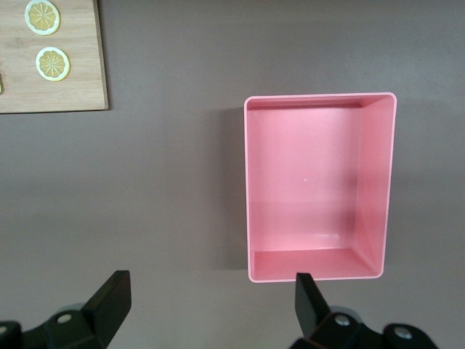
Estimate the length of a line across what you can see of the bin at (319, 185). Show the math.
Real span ≈ 25.8 cm
Opposite edges: (246, 189), (389, 185)
Span in the image = √((389 − 246)² + (189 − 185)²) = 143 px
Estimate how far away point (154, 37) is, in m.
0.52
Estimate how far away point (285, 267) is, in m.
0.54
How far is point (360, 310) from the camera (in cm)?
63.1
